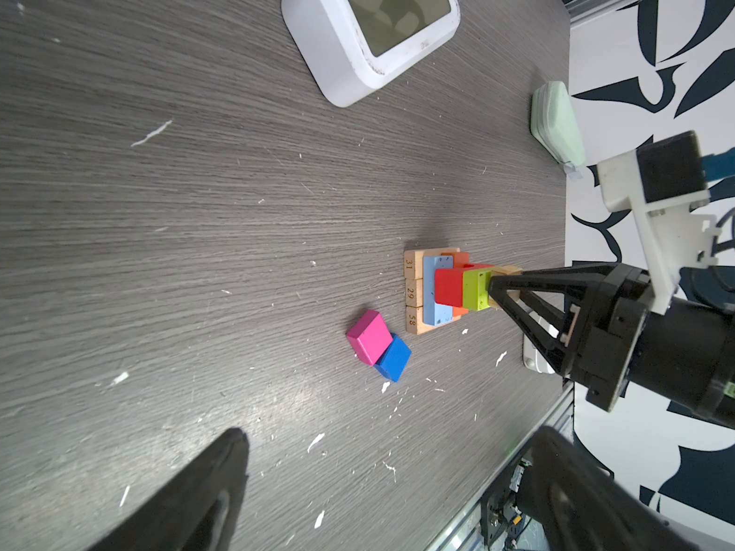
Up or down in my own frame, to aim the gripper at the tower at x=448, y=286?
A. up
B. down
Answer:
B. down
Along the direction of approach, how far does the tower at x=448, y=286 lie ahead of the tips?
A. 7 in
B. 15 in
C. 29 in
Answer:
A. 7 in
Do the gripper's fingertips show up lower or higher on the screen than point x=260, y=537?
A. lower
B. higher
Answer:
B. higher
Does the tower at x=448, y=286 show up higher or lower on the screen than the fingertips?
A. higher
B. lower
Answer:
A. higher
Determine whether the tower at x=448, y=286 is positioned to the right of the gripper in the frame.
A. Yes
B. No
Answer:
A. Yes
